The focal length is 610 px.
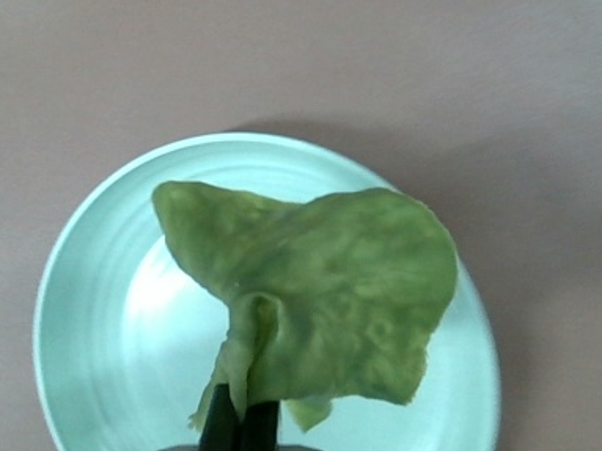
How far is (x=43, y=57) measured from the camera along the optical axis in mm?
280

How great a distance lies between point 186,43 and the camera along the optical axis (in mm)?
262

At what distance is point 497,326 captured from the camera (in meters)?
0.249

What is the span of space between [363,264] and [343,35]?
123 millimetres

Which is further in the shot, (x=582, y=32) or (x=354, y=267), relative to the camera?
(x=582, y=32)

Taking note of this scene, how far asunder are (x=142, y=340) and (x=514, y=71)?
0.642 ft

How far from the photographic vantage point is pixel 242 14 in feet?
0.834

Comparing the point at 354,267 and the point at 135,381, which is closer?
the point at 354,267

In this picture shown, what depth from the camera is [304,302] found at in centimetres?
15.6

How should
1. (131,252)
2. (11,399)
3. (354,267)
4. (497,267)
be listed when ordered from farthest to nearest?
1. (11,399)
2. (131,252)
3. (497,267)
4. (354,267)

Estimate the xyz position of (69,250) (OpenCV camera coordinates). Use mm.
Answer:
(-99, 11, 259)

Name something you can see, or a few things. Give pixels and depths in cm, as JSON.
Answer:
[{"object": "plate", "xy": [109, 333], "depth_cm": 27.7}, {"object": "green lettuce", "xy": [315, 286], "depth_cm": 15.8}]

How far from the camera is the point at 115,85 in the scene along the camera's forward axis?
274 mm

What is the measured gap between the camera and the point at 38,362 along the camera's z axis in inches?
10.51

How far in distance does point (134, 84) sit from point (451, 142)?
0.142 metres

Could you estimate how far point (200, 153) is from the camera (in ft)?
0.799

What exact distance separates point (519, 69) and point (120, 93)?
17.2cm

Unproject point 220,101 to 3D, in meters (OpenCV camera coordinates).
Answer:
(-0.035, -0.054, 0.263)
